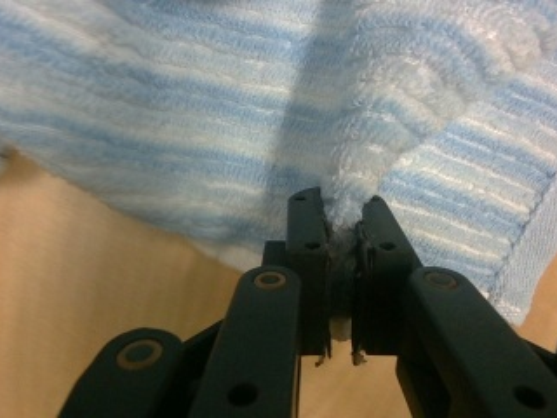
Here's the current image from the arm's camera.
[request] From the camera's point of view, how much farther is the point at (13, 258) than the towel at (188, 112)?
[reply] Around 2 cm deeper.
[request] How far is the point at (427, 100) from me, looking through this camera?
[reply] 9 cm or so.
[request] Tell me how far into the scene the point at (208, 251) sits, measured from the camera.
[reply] Approximately 11 cm.
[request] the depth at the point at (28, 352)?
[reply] Estimated at 12 cm.
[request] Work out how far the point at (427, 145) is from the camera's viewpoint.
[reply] 10 cm from the camera.
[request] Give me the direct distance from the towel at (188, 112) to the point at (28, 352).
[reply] 10 cm or so.
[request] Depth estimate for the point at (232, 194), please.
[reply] About 10 cm from the camera.
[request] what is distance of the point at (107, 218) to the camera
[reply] It's roughly 12 cm from the lens.
